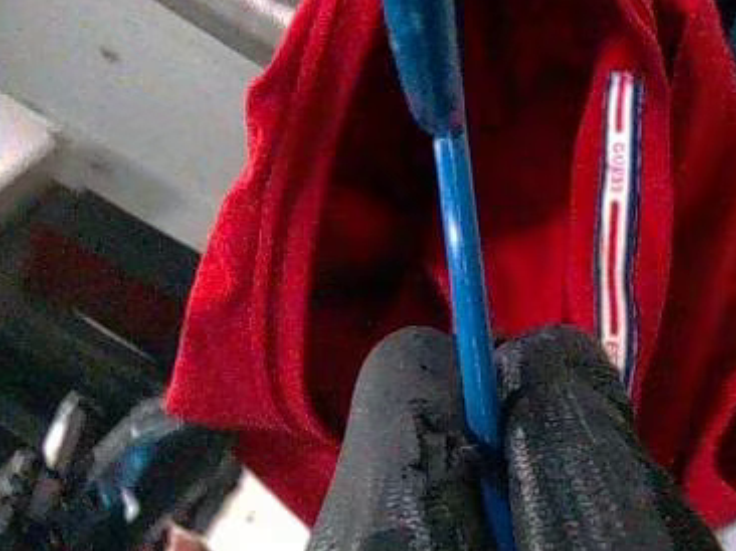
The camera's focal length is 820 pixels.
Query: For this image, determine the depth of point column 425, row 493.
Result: 0.063 m.
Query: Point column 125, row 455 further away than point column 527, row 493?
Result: Yes.
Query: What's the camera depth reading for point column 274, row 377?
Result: 0.201 m.
